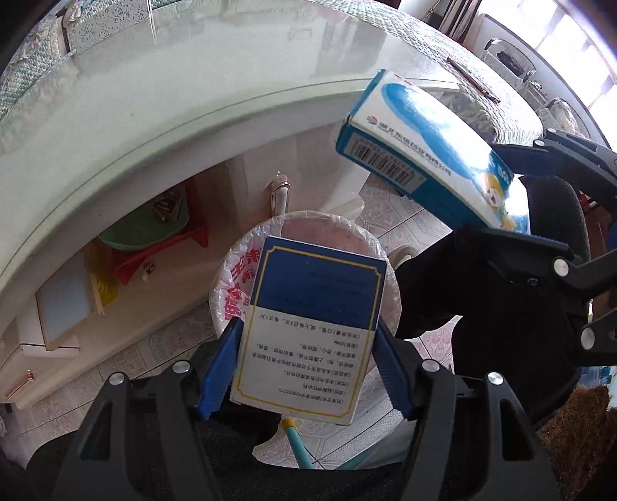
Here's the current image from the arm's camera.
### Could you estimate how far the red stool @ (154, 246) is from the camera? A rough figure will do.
302 mm

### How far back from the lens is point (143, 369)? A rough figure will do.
421 mm

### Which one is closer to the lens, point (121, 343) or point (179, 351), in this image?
Point (121, 343)

